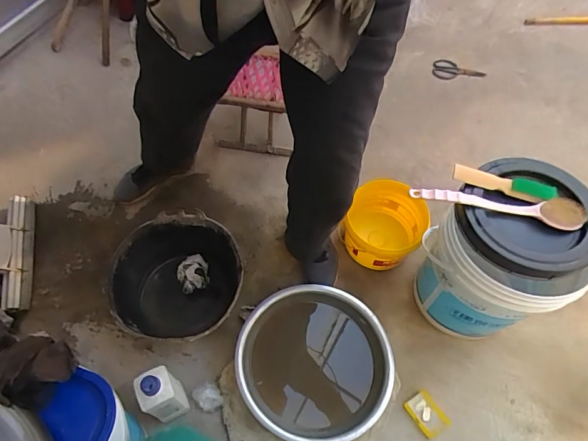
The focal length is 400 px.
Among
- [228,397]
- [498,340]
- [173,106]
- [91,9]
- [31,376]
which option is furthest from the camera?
[91,9]

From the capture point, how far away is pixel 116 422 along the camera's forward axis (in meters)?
0.671

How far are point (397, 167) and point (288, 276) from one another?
1.905 ft

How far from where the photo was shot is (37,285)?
1184mm

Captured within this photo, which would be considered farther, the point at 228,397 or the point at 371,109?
the point at 228,397

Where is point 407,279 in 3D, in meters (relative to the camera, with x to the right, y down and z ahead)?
(0.342, 0.181, 1.255)

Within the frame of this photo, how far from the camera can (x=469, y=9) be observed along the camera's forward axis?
1921mm

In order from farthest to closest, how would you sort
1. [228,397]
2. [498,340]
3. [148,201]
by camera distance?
[148,201] > [498,340] > [228,397]

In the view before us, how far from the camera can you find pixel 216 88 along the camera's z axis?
0.820 metres

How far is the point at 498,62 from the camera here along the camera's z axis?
1.723 meters

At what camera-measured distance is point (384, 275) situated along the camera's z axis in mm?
1250

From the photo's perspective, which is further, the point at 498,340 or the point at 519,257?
the point at 498,340

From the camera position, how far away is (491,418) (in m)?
1.071

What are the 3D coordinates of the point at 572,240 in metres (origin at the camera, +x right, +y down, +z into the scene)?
(0.569, 0.042, 0.874)

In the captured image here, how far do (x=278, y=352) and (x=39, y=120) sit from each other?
157.8 centimetres

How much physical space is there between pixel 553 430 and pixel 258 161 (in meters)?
1.146

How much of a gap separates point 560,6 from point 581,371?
59.87 inches

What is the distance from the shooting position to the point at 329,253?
123.7 cm

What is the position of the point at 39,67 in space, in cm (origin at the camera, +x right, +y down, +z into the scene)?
(-96.5, -58.0, 143.8)

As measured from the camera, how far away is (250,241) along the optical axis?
1.313m

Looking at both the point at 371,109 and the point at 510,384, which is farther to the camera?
the point at 510,384

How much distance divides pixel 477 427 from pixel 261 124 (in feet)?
3.646

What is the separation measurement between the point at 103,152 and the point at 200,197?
1.402 feet
